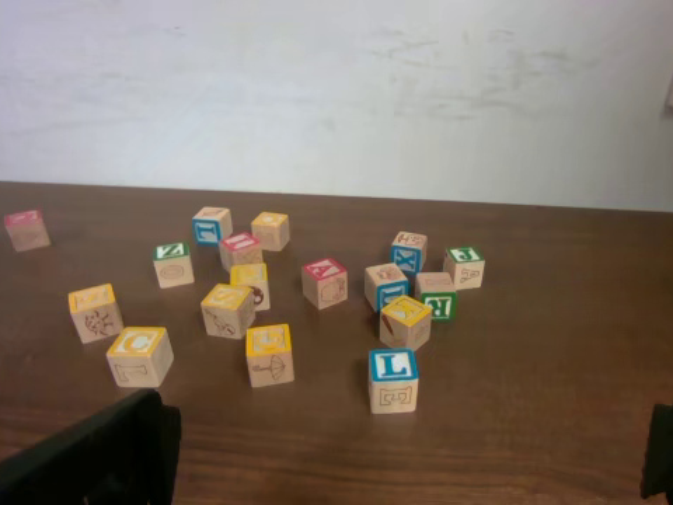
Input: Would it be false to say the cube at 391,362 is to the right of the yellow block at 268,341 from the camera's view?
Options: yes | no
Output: no
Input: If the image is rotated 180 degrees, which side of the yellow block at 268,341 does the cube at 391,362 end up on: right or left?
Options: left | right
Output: left
